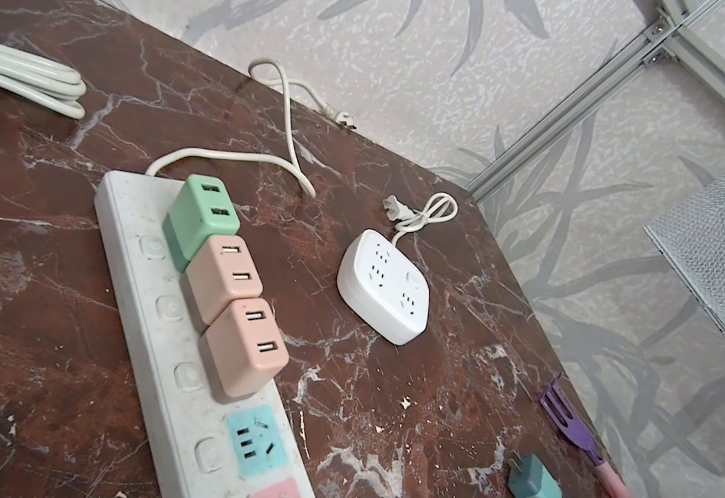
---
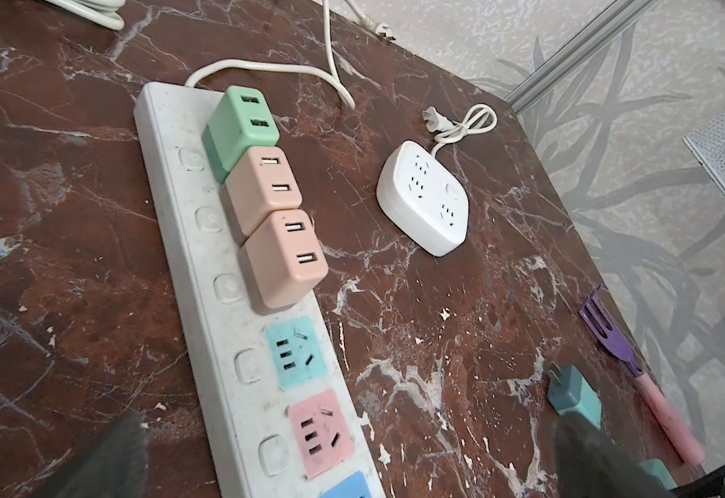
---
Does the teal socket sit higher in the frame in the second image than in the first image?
yes

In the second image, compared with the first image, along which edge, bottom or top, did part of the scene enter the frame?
bottom

